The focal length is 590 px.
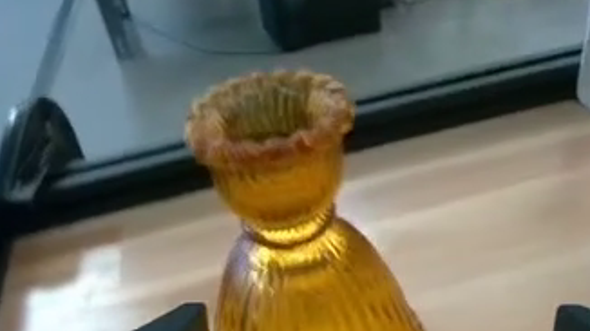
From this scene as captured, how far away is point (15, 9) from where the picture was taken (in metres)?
3.522

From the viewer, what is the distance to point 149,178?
0.890 ft

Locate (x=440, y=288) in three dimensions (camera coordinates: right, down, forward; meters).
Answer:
(0.052, 0.044, 0.203)

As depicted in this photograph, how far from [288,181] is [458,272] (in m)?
0.109

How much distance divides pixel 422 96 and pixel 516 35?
2345mm

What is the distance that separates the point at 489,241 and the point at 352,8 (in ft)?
8.087

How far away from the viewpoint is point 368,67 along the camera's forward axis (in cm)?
236.7

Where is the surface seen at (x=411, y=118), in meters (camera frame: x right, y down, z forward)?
(0.057, -0.022, 0.284)

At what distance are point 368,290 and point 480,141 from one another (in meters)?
0.142

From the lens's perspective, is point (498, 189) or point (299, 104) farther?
point (498, 189)

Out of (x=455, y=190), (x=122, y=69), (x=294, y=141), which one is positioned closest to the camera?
(x=294, y=141)

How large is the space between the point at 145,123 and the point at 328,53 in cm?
82.0

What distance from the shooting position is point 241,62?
102.57 inches

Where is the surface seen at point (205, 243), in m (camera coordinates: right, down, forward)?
(-0.037, 0.033, 0.244)

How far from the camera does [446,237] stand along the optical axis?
0.734 feet

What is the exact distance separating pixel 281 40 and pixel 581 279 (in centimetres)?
247.6

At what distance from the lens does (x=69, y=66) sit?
2.861 m

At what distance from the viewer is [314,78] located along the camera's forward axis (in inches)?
5.49

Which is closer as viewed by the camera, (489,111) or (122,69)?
(489,111)

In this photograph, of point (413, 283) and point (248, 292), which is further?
point (413, 283)

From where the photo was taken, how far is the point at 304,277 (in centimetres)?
14.9

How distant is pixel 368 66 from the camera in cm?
238.3

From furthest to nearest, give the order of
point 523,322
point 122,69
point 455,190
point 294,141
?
point 122,69 > point 455,190 > point 523,322 > point 294,141
